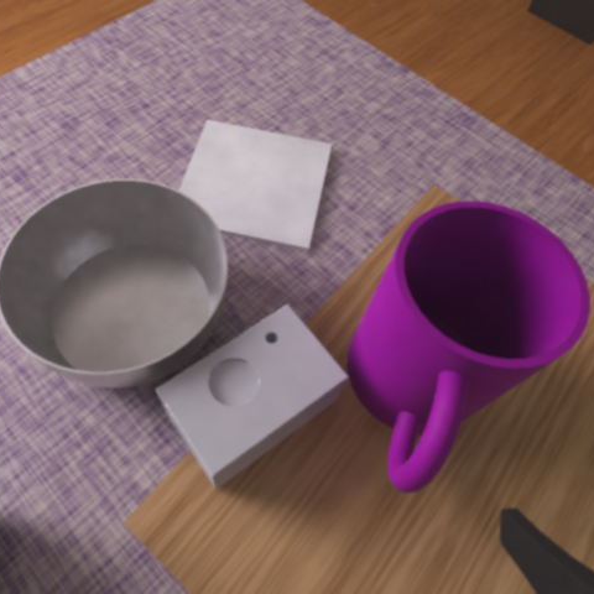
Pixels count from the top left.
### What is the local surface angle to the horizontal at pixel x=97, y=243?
67°.

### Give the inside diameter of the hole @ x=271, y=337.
0.6cm.

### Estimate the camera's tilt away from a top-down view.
29°.

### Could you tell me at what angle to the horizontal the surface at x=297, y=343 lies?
0°.

